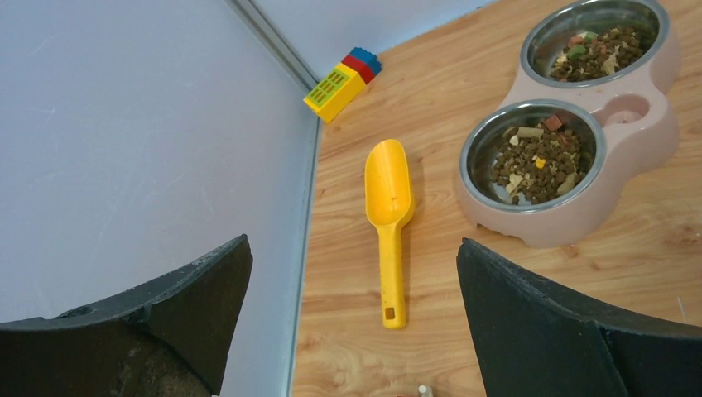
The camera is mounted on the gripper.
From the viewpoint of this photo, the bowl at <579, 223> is 12.9 inches away.
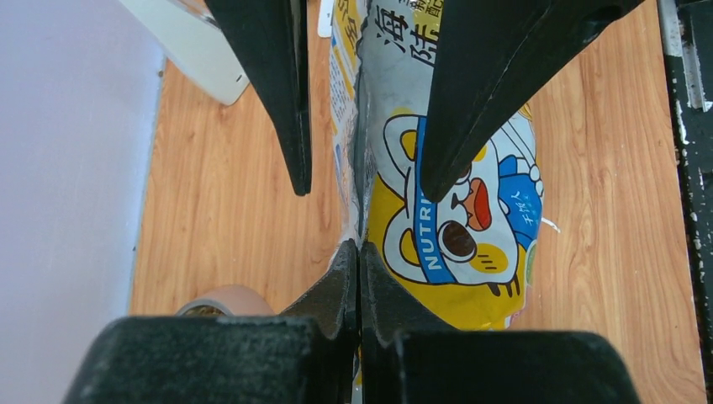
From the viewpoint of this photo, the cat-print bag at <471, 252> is 8.2 inches away.
